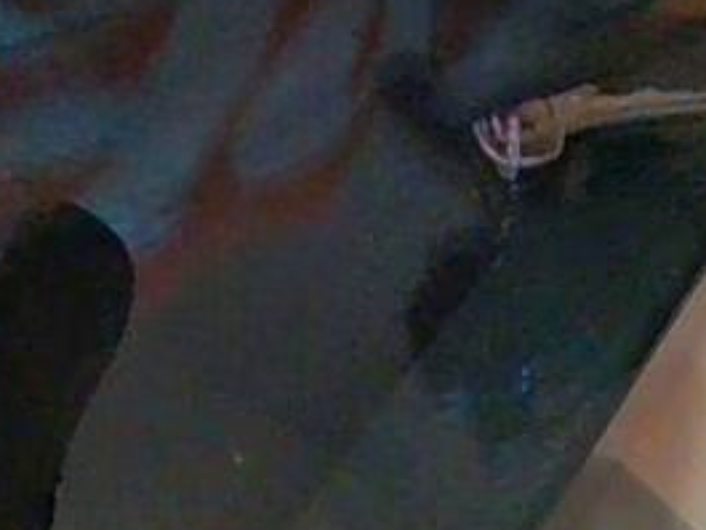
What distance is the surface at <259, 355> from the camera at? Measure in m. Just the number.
0.226
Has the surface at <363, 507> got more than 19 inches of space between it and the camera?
No.
